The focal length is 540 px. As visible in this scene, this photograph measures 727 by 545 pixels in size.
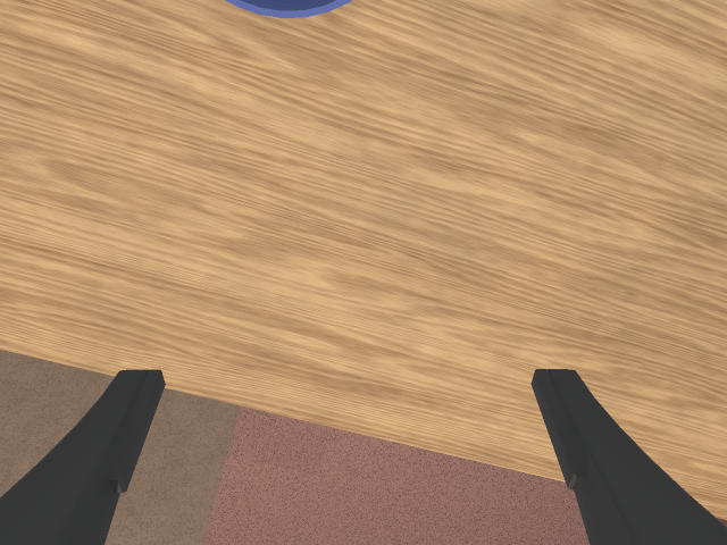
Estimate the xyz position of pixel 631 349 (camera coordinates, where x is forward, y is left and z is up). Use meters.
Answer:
(0.410, -0.203, -0.058)

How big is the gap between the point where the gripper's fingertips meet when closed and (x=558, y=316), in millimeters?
314

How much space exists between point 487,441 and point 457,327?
0.451 feet

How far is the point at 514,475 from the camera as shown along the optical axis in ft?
5.642

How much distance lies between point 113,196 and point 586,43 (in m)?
0.295

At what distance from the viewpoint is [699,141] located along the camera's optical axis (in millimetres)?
315

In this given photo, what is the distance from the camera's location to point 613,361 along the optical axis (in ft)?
1.370

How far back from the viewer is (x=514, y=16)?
0.917ft

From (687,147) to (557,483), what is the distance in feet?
5.465

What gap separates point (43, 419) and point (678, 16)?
4.767ft

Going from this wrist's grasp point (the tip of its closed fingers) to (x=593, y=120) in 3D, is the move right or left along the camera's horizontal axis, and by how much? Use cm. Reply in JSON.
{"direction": "right", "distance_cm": 13.5}

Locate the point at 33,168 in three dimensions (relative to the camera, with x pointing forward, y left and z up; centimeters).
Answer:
(33.6, 20.6, 6.5)

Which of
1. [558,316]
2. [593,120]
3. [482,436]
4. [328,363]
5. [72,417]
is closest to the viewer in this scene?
[593,120]

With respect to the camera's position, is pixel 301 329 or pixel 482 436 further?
pixel 482 436

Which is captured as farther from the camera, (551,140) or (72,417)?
(72,417)

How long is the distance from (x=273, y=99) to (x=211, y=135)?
0.146 ft

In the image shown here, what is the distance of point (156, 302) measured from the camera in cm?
39.6

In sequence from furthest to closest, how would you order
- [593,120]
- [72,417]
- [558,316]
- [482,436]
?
[72,417], [482,436], [558,316], [593,120]

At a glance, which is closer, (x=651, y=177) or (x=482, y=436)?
(x=651, y=177)

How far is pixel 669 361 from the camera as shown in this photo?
416 mm

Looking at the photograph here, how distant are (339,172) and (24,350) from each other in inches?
11.73

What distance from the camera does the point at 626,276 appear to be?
1.219ft

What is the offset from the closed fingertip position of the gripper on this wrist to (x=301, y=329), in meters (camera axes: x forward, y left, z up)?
(0.293, 0.044, -0.021)

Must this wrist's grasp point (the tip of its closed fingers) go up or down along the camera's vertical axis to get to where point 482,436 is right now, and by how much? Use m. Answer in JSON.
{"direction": "down", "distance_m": 0.122}

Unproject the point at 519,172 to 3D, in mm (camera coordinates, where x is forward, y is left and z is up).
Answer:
(329, -95, 61)

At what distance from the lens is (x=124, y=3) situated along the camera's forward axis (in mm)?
281

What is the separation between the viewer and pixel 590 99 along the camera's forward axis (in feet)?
0.994
